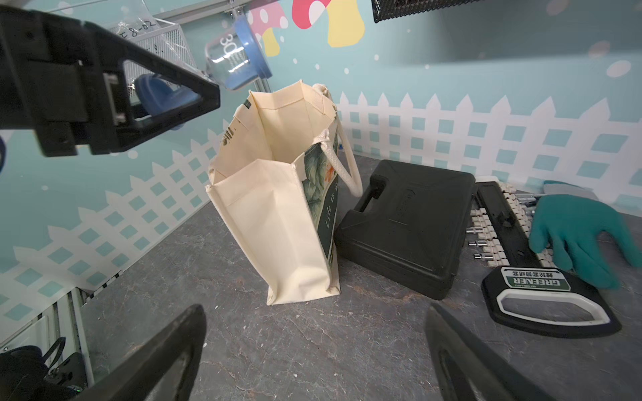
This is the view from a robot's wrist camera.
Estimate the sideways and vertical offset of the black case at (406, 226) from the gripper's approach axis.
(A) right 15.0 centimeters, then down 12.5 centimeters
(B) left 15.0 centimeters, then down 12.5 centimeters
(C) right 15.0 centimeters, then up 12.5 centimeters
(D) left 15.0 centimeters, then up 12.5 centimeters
A
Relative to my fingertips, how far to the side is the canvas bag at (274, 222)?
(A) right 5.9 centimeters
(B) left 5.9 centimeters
B
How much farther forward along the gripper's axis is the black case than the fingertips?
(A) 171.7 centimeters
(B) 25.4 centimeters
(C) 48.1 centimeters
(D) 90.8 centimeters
B
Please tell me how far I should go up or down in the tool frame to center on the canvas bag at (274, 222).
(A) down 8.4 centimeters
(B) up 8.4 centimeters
A
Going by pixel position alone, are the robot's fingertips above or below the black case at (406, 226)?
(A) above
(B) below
B
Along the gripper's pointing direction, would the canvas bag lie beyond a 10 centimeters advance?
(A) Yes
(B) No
A
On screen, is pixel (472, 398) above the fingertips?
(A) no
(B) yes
A
